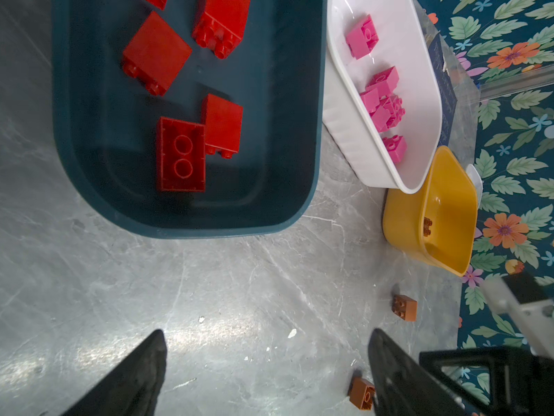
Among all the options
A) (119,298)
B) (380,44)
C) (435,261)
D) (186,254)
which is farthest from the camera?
(435,261)

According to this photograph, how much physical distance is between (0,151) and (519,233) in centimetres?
93.2

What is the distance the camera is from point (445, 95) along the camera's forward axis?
483 mm

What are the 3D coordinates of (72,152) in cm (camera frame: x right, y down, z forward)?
(-9.0, -2.3, 10.1)

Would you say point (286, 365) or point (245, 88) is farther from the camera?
point (286, 365)

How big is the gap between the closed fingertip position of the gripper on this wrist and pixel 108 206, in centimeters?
9.6

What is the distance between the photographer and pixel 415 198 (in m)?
0.33

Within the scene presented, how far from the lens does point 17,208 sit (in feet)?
0.45

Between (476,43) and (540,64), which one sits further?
(540,64)

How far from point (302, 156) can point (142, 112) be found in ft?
0.42

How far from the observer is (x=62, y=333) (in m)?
0.15

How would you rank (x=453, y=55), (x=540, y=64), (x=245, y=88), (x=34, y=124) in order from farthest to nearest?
(x=540, y=64), (x=453, y=55), (x=245, y=88), (x=34, y=124)

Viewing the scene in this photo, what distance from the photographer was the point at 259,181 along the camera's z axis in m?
0.23

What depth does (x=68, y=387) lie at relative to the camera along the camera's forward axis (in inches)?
6.06

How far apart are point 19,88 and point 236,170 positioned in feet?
0.47

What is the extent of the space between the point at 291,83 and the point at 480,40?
0.60 m

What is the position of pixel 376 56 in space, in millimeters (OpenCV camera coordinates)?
(142, -202, 333)

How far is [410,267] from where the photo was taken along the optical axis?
0.45 m

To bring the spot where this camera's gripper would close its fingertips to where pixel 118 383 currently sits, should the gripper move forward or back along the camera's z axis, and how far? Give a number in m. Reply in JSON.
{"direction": "back", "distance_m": 0.027}

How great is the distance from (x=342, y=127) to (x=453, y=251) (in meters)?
0.38

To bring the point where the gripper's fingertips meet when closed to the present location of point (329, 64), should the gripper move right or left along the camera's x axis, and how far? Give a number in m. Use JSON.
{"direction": "right", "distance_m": 0.048}

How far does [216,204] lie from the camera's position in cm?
20.6

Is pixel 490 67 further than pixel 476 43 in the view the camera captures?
Yes

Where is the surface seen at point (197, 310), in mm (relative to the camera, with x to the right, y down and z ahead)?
(-71, 85, 205)

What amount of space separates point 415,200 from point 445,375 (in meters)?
0.31

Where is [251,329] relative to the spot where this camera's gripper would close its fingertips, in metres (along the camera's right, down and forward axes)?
(-0.026, 0.067, 0.144)

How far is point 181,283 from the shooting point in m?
0.20
